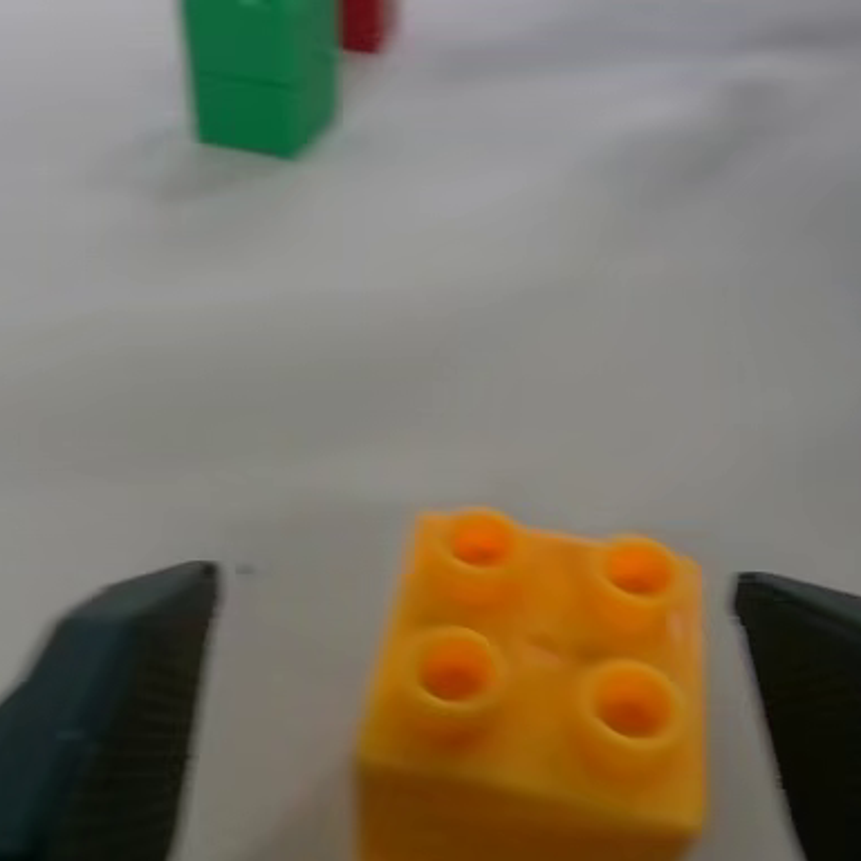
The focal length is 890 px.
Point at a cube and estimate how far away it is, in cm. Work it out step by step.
Location: (534, 729)
Edges: (366, 707), (702, 763)
Size in pixels = sqrt((702 - 366)^2 + (763 - 707)^2) = 341 px
Real size ≈ 3.3 cm
Distance from the camera = focal length * real size / size in pixels = 890 * 3.3 / 341 = 8.6 cm
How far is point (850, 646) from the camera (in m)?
0.085
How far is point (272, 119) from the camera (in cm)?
24.1
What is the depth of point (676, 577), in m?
0.095
